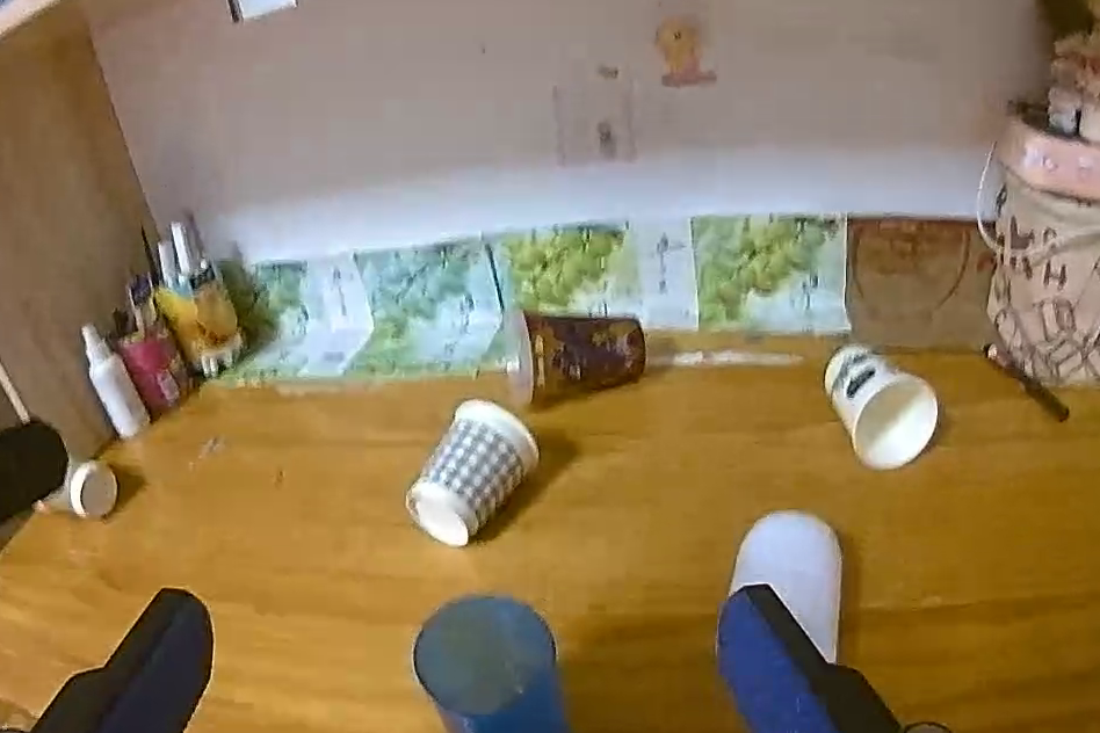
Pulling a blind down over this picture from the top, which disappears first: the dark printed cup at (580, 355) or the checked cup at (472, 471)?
the dark printed cup
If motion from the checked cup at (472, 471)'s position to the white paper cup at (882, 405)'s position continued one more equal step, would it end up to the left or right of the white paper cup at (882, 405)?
right
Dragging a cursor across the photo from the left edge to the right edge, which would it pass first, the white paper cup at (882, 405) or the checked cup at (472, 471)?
the checked cup
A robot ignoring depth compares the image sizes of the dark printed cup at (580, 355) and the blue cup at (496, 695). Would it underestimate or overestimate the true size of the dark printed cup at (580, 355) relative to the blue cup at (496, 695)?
underestimate
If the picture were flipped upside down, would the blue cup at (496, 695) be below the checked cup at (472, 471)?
no
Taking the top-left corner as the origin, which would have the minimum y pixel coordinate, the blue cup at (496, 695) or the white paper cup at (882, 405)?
the white paper cup
